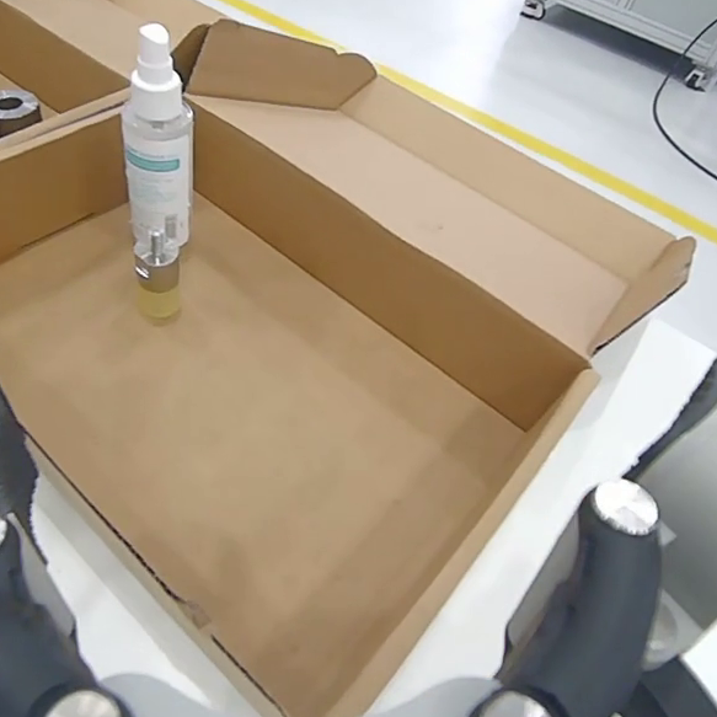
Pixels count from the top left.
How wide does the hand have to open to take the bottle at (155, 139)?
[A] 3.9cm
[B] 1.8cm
A
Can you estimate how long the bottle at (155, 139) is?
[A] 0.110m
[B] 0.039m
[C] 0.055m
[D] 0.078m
A
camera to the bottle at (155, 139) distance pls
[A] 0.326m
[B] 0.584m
A
